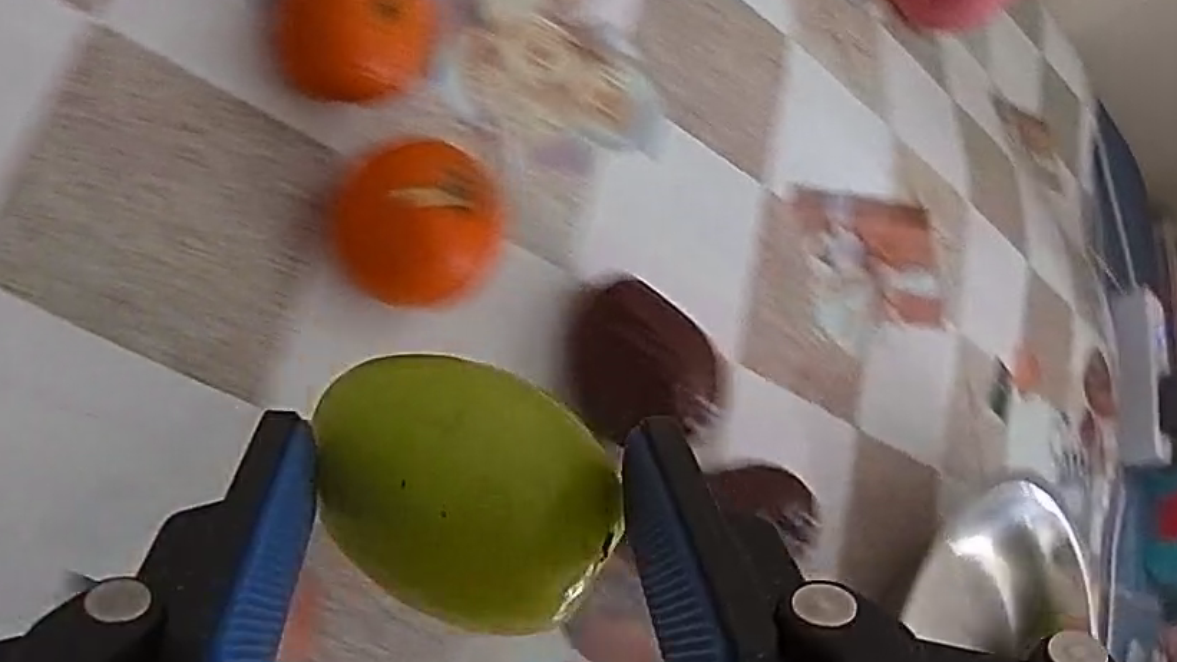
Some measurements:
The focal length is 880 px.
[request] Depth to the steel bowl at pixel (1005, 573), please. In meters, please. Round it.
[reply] Looks like 0.31 meters.
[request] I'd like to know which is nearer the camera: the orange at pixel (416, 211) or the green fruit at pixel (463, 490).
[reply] Should be the green fruit.
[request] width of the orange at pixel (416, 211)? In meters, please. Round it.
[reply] About 0.04 meters across.
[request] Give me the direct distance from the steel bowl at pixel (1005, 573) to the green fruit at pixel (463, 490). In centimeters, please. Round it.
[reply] Approximately 34 centimeters.
